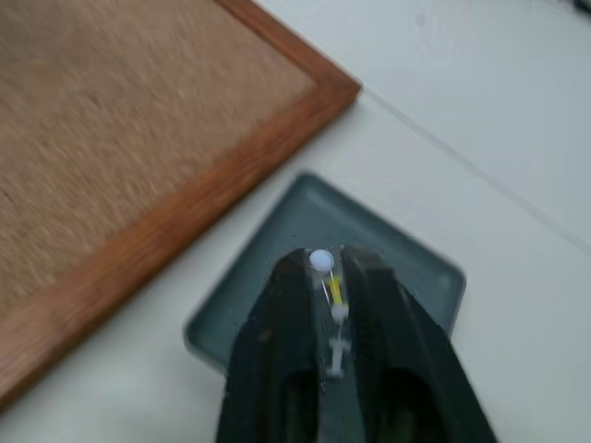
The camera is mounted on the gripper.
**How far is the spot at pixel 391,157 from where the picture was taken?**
Roughly 19.6cm

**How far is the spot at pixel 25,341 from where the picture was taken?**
Roughly 10.3cm

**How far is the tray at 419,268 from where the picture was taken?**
Roughly 16.2cm

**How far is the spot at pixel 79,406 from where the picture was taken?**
Roughly 10.7cm

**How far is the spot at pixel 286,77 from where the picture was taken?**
Roughly 18.8cm

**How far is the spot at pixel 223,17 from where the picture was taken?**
Roughly 19.6cm

